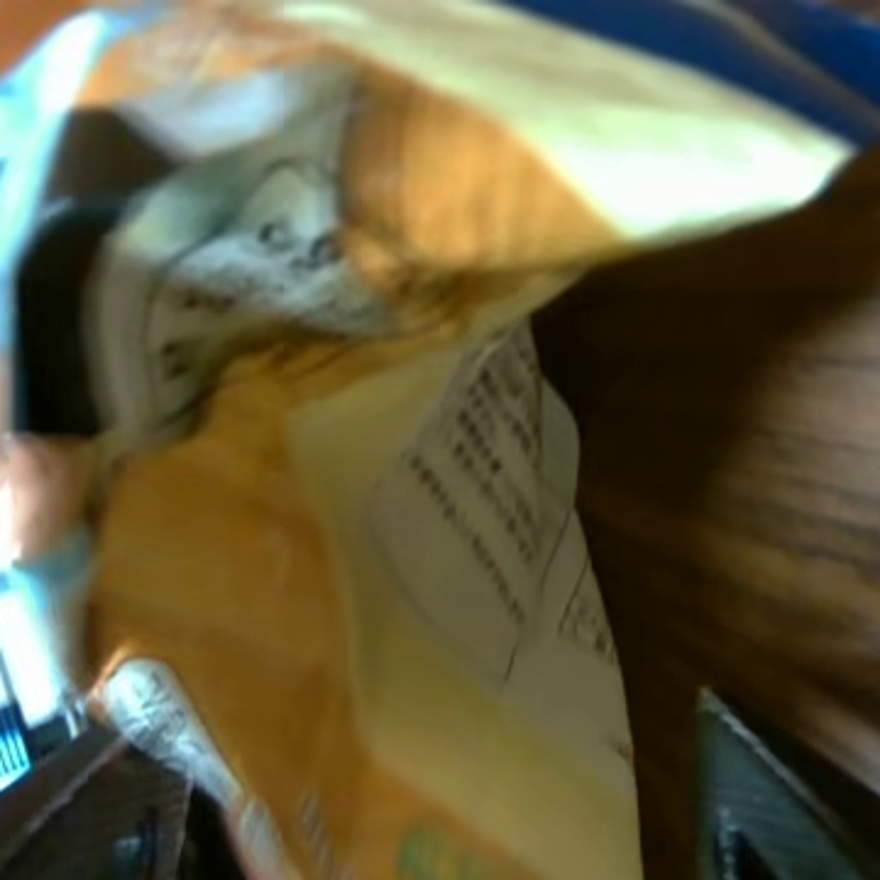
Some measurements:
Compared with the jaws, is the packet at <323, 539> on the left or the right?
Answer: left
